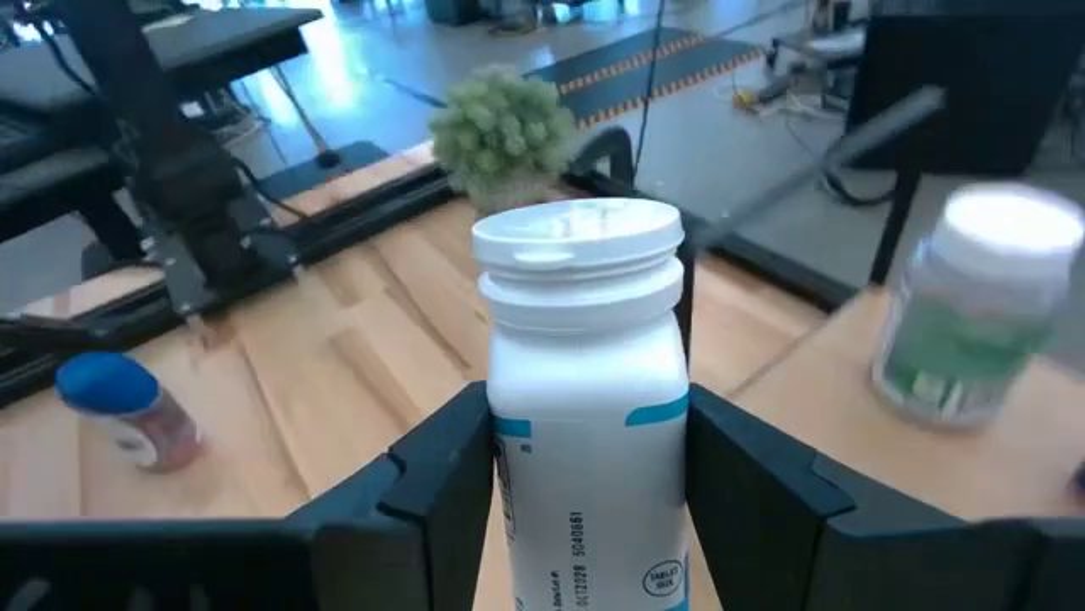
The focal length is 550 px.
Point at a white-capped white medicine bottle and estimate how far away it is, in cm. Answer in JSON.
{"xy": [582, 269], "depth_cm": 8.7}
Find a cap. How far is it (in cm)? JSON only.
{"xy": [107, 387], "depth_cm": 35.6}
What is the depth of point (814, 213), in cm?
196.6
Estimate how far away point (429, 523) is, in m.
0.061
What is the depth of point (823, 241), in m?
1.844
